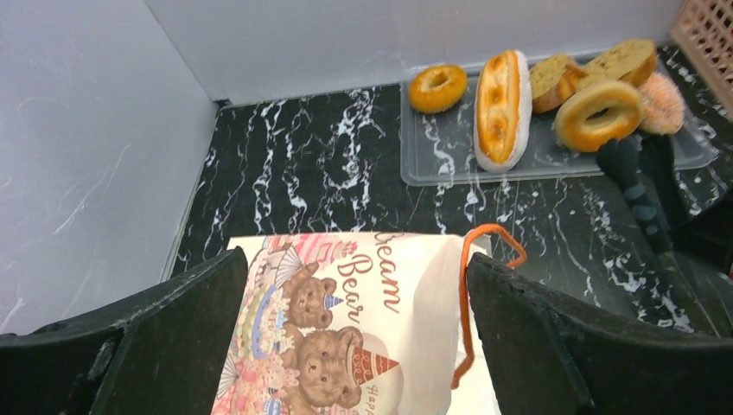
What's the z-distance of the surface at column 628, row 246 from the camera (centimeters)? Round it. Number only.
43
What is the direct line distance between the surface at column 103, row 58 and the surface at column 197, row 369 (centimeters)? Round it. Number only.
54
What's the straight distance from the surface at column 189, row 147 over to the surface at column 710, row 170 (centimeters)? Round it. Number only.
75
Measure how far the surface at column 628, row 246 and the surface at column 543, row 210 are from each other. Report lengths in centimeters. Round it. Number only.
10
